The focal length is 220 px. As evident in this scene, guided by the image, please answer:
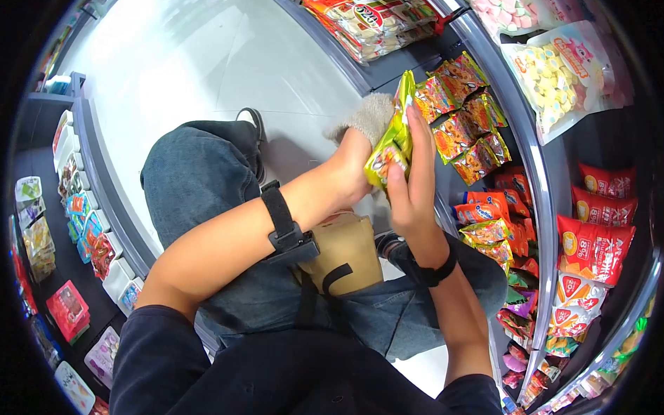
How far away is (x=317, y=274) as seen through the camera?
1.647ft

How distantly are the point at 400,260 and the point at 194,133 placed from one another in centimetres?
36.4

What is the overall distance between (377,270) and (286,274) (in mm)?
247

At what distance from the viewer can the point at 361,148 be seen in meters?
0.21

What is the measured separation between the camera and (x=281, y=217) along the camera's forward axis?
21.9cm

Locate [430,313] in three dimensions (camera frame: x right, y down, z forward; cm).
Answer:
(18.8, 20.5, 34.7)

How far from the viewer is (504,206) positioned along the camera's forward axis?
504mm

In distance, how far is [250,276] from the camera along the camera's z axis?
29.7cm

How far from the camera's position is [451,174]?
64.3 centimetres

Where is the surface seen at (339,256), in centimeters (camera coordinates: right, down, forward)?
(1.8, 11.6, 50.2)

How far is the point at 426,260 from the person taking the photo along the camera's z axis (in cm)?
27.0

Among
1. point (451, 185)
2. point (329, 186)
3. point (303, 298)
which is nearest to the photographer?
point (329, 186)

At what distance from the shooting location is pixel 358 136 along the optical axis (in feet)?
0.70

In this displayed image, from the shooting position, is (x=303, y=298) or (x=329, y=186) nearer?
(x=329, y=186)

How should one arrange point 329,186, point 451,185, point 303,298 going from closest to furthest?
point 329,186, point 303,298, point 451,185

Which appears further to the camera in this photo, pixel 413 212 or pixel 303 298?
pixel 303 298

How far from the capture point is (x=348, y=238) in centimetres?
49.6

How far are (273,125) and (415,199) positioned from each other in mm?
647

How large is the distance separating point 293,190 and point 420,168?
5.65 inches

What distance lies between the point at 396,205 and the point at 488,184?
0.67 m

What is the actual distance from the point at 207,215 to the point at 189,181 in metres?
0.05

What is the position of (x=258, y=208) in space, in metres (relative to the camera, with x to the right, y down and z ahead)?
(-0.077, 0.001, 0.215)
